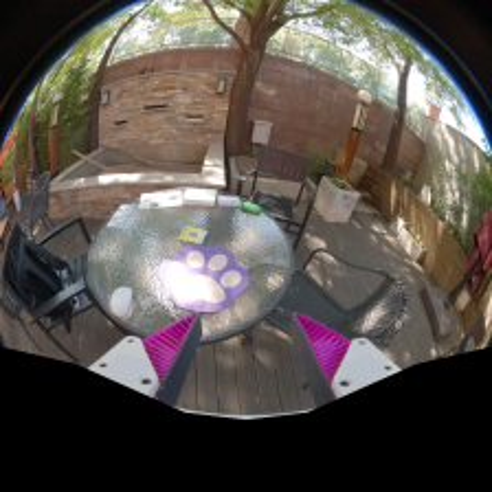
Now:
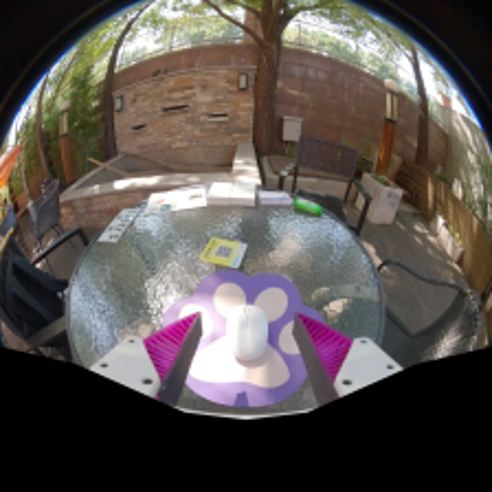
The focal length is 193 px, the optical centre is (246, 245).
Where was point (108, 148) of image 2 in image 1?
[90, 141]
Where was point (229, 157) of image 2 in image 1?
[200, 155]
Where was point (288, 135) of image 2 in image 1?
[257, 137]
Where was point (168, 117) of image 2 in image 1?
[148, 115]
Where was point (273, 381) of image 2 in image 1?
[217, 299]
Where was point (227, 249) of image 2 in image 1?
[194, 233]
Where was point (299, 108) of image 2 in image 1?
[271, 113]
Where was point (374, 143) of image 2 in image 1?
[341, 148]
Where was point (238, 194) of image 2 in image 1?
[204, 197]
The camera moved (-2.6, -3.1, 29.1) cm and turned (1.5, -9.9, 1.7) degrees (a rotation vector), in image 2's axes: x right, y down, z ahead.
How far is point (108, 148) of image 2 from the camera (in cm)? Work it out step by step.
In image 1: (90, 141)
Lens distortion: too large to triangulate
Depth by eye ≈ 262.5 cm
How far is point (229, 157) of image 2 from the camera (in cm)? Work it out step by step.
In image 1: (200, 155)
Lens distortion: too large to triangulate
Depth by eye ≈ 301.3 cm
